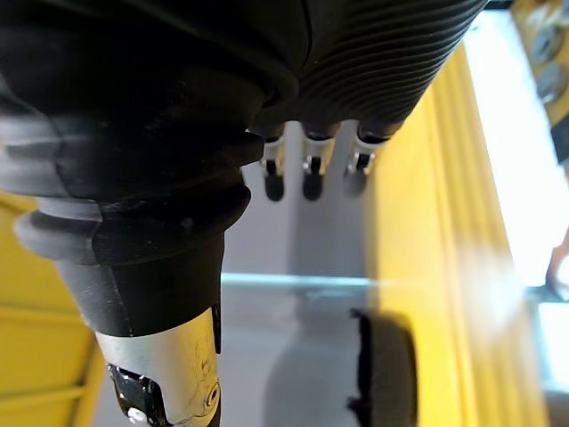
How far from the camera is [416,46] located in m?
0.070

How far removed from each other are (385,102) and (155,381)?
0.116 meters

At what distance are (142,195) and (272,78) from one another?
38mm

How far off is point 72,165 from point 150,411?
0.081 metres

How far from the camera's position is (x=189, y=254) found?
67mm

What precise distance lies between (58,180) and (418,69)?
9.0 centimetres

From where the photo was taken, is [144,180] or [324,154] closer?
[144,180]

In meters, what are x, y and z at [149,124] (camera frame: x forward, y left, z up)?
(0.049, 0.025, 0.016)

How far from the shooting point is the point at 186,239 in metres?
0.061

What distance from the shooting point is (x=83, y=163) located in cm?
4.8

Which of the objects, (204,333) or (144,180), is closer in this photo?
(144,180)

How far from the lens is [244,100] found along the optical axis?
0.061m

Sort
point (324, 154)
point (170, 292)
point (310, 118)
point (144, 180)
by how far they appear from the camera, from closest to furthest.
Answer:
point (144, 180), point (170, 292), point (310, 118), point (324, 154)

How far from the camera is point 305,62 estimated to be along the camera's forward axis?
0.068 metres

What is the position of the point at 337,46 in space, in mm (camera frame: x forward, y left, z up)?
(65, -12, 39)

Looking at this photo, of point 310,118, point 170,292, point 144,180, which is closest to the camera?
point 144,180

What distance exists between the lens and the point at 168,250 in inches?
2.37

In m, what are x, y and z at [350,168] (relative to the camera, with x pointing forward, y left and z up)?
(0.165, -0.040, 0.027)

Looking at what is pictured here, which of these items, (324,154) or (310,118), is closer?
(310,118)

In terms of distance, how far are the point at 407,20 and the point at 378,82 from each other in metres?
0.018

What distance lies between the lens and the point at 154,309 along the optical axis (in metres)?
0.073

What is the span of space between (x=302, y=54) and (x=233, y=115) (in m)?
0.020

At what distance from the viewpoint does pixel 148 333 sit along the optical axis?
0.253 ft
